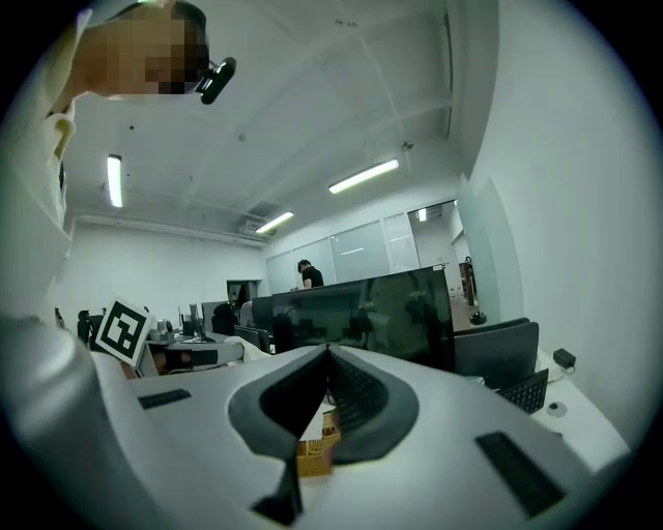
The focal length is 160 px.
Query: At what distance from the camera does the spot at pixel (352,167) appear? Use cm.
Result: Looks like 284.2cm.
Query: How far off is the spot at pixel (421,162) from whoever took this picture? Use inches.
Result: The camera is 92.8in from the spot at pixel (421,162).
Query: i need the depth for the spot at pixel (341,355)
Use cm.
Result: The camera is 9.3cm from the spot at pixel (341,355).
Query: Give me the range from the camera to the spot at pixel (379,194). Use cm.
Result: 280.1cm.
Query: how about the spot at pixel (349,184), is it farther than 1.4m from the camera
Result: Yes
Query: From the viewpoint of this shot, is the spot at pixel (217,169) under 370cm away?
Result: Yes
